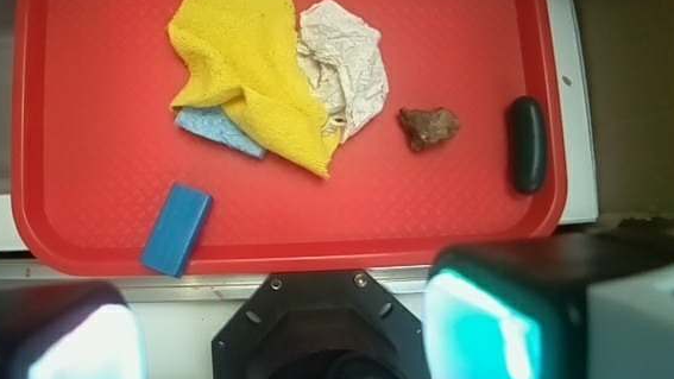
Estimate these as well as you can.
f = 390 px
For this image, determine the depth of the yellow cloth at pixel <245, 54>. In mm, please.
roughly 292 mm
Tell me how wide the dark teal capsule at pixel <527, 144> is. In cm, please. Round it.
roughly 3 cm
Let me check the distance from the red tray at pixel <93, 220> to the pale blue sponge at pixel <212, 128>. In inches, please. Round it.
roughly 4 in
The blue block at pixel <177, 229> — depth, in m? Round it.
roughly 0.28 m
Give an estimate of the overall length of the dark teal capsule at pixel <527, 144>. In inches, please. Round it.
roughly 3 in
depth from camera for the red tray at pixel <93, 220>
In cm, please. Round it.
roughly 29 cm
